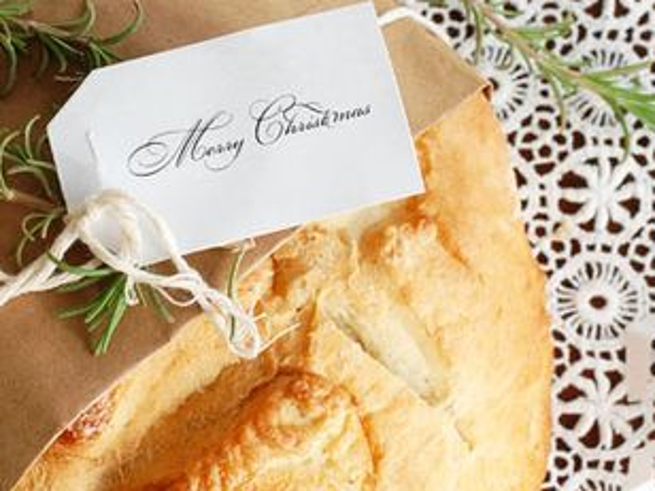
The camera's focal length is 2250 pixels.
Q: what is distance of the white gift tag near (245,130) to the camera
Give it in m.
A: It's roughly 0.564m from the lens.
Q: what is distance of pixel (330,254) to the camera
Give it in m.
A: It's roughly 0.587m from the lens.
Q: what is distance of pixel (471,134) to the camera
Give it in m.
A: It's roughly 0.612m from the lens.
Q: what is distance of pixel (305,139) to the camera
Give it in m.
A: It's roughly 0.565m from the lens.
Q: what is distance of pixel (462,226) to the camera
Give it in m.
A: It's roughly 0.595m from the lens.
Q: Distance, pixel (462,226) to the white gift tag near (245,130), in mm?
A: That's roughly 69mm.
